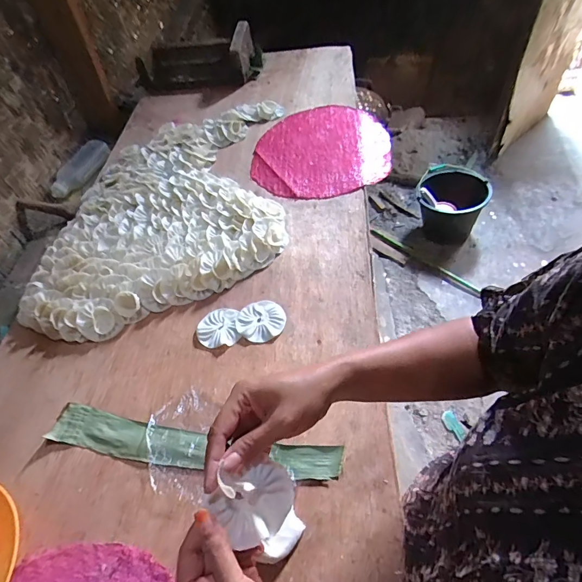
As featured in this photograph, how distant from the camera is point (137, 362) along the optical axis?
641 mm

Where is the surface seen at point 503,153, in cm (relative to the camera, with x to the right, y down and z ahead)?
(122.6, -79.4, 229.0)

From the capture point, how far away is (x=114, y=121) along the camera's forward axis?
1.248 m

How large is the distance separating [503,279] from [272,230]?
144.1cm

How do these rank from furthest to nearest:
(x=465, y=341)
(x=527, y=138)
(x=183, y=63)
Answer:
(x=527, y=138) → (x=183, y=63) → (x=465, y=341)

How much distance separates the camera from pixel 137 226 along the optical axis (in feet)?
2.604

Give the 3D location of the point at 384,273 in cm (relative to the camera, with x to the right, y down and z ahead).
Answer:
(45.0, -8.2, 190.7)

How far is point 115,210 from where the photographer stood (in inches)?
33.13

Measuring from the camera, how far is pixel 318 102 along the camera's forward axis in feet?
3.565

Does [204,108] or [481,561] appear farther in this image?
[204,108]

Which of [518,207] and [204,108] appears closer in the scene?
[204,108]

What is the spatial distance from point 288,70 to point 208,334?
0.913 m

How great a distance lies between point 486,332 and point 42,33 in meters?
1.225

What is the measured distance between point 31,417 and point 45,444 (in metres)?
0.057

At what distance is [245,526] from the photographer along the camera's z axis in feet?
1.030

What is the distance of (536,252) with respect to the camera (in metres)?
1.910

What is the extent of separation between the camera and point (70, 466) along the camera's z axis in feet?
1.779

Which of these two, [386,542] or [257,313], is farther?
[257,313]

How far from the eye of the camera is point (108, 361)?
0.650 metres

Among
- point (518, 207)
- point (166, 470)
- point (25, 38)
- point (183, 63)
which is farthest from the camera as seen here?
point (518, 207)

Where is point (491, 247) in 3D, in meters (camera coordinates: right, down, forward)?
(0.989, -0.215, 1.957)

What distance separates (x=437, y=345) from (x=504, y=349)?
77 millimetres

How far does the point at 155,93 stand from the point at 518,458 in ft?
4.357
